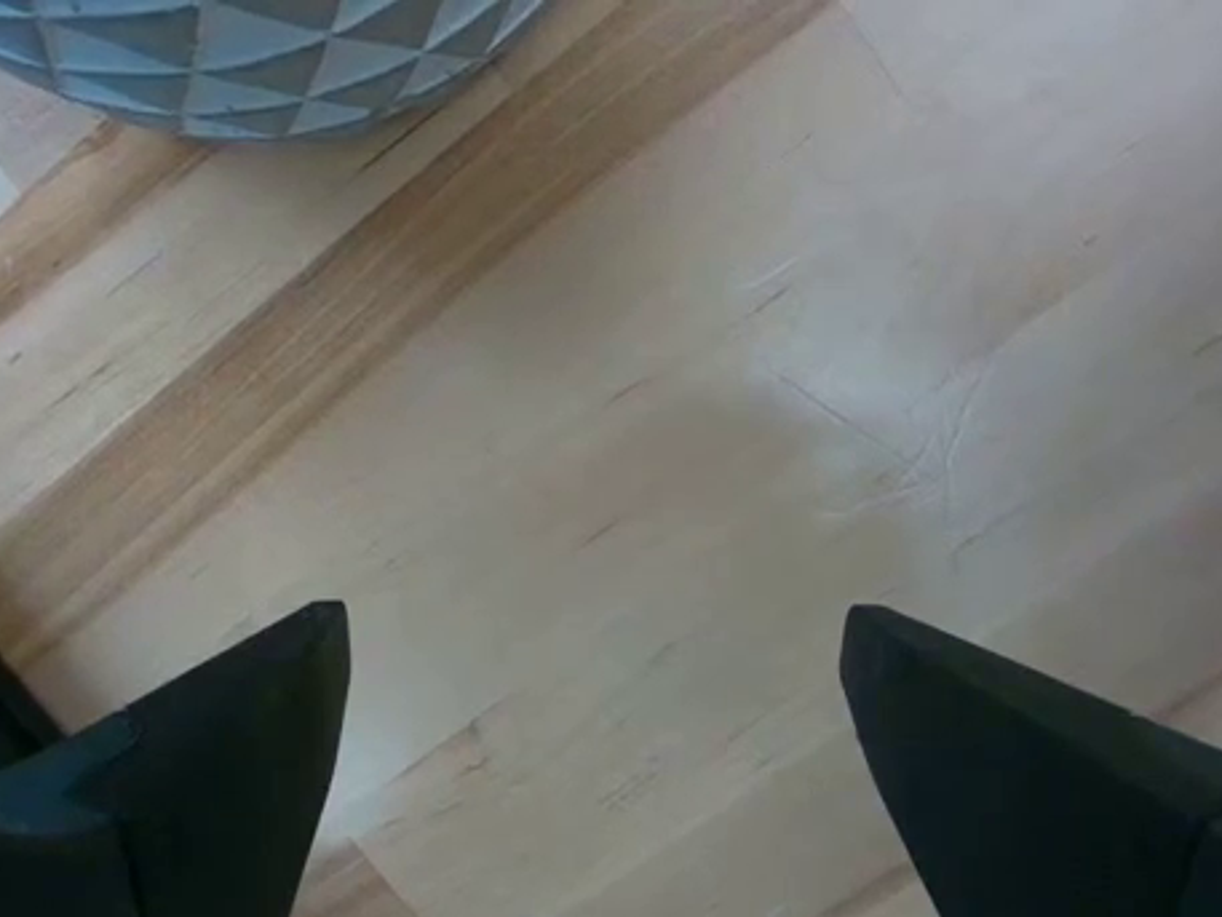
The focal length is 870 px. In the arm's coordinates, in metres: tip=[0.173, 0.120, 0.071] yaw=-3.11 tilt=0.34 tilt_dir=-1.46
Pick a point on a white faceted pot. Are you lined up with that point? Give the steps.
White faceted pot: at (231, 57)
Where the gripper would land: (580, 582)
Error right in the picture ≈ -0.045 m
Error up in the picture ≈ 0.072 m
Picture right, in the arm's axes = (cos(yaw), sin(yaw)) = (cos(-3.11), sin(-3.11)) = (-1.000, -0.032)
Picture up, in the arm's axes = (-sin(yaw), cos(yaw)) = (0.032, -1.000)
Move = error right * picture right + error up * picture up = -0.045 * (-1.000, -0.032) + 0.072 * (0.032, -1.000) = (0.047, -0.071) m
Goal = tip + move = (0.173, 0.120) + (0.047, -0.071) = (0.220, 0.049) m
Length of the move = sqrt(0.047^2 + (-0.071)^2) = 0.085 m
Lined up (within 0.02 m)? 0.085 >= 0.02, so no
